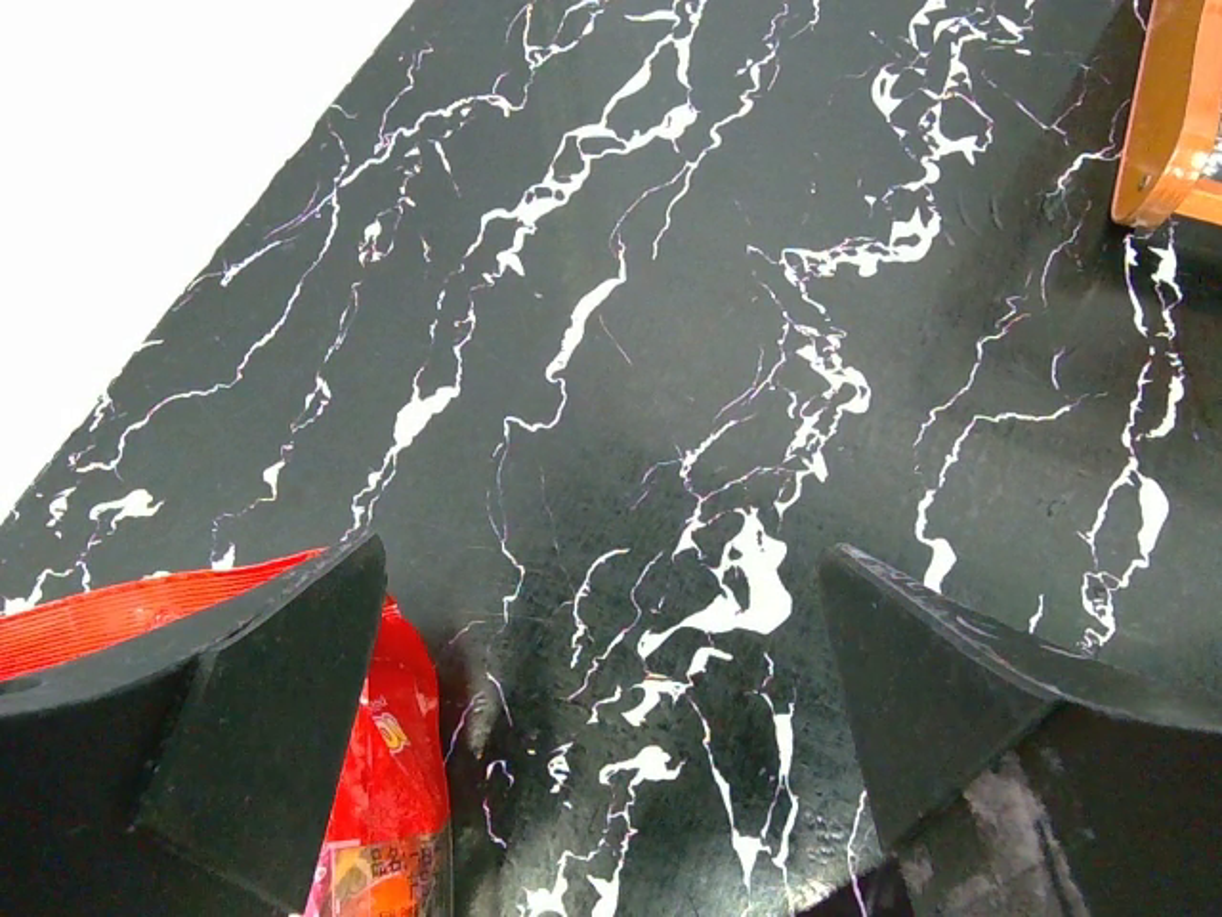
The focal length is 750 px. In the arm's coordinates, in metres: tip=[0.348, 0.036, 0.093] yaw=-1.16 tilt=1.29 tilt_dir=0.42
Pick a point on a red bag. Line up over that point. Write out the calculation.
Red bag: pixel (384, 864)
Going straight down, the gripper lands at: (615, 642)
Gap right in the image ≈ -0.048 m
Gap up in the image ≈ -0.057 m
Image right, in the arm's axes = (cos(yaw), sin(yaw)) = (cos(-1.16), sin(-1.16)) = (0.399, -0.917)
Image up, in the arm's axes = (-sin(yaw), cos(yaw)) = (0.917, 0.399)
Move = gap right * image right + gap up * image up = -0.048 * (0.399, -0.917) + (-0.057) * (0.917, 0.399) = (-0.071, 0.021) m
New position = tip + move = (0.348, 0.036) + (-0.071, 0.021) = (0.277, 0.057) m
Distance to move = sqrt((-0.071)^2 + 0.021^2) = 0.074 m
Already lined up (within 0.02 m)? 0.074 >= 0.02, so no
